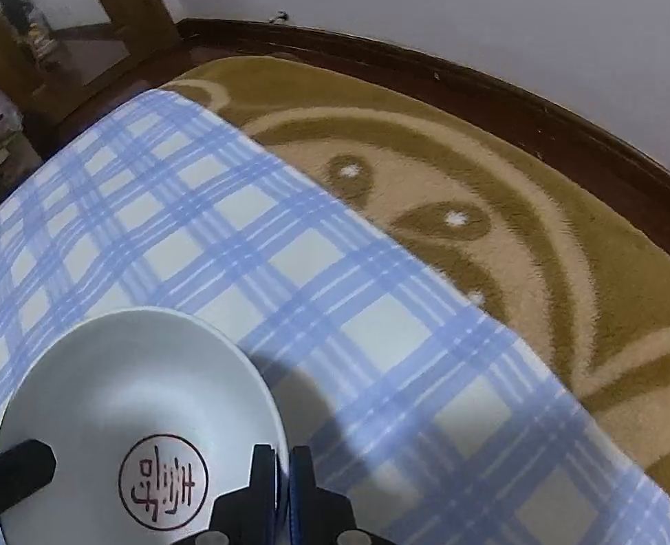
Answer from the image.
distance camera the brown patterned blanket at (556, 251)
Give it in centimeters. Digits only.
20.6
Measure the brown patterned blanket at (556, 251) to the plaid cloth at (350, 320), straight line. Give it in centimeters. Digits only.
11.9
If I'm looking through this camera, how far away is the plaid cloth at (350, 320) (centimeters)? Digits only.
18.7
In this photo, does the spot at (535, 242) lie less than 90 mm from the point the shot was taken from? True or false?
False
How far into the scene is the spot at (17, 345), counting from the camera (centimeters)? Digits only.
22.2
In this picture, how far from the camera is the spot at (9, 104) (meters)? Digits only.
1.083
